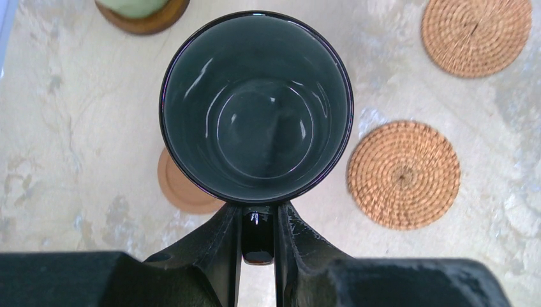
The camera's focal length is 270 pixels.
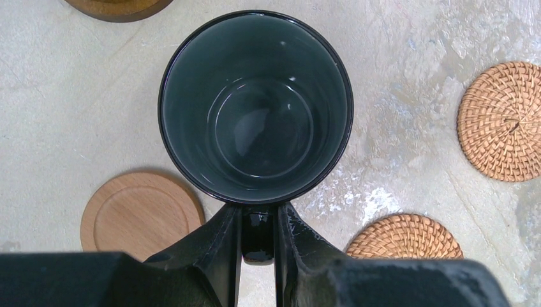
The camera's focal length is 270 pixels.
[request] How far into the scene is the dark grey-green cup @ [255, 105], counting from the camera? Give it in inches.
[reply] 6.1 inches.
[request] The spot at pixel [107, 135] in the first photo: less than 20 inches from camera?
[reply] Yes.
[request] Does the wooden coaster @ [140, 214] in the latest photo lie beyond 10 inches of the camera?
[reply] No.
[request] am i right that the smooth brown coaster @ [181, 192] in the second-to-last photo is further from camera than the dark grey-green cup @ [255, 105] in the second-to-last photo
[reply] Yes.
